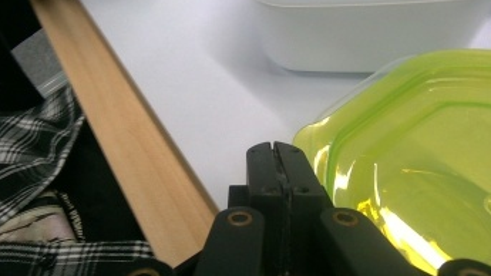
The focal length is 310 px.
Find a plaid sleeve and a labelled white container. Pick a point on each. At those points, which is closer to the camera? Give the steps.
Plaid sleeve: pixel (6, 155), depth ≈ 27.2 cm
Labelled white container: pixel (340, 26), depth ≈ 15.1 cm
Depths: 15.1 < 27.2
Answer: labelled white container
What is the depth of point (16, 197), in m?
0.23
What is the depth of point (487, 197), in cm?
13.3
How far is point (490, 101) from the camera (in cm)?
15.7
